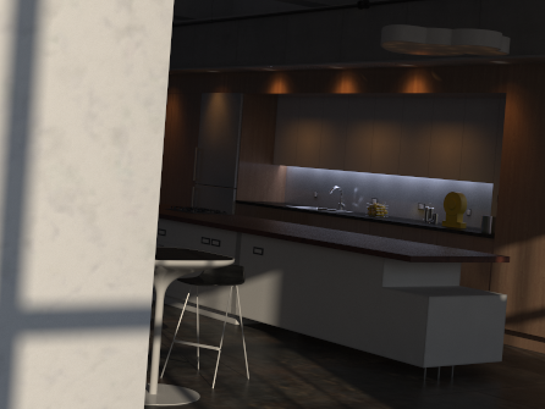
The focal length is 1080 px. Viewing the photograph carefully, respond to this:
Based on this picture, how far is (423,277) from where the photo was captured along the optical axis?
8.99 meters

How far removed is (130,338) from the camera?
1.43 metres

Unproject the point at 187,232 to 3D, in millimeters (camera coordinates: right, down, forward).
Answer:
(-866, 287, 11088)

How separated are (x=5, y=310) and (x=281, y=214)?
12005 millimetres

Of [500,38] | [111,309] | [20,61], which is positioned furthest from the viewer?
[500,38]

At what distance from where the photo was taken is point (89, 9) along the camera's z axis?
1.36 m

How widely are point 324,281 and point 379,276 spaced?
70 cm

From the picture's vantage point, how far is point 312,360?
8.85 m

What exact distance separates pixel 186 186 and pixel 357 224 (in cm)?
365

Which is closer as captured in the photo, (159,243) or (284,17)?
(159,243)

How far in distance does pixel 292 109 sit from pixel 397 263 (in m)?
5.63

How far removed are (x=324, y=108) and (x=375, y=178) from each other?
3.87 feet

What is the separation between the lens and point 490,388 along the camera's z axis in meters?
8.23

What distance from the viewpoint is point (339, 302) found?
9.14 meters

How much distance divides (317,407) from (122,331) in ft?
19.4

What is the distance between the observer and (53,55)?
133cm

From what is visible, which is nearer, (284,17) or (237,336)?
(237,336)

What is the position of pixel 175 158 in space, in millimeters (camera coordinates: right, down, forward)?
(-1374, -658, 15355)

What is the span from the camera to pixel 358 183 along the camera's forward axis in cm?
1337

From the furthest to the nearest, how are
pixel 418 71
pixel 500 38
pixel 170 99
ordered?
pixel 170 99, pixel 418 71, pixel 500 38

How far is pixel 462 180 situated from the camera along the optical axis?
11653 mm

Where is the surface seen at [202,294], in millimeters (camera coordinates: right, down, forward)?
(-699, 902, 10823)

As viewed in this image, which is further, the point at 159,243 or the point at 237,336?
the point at 159,243
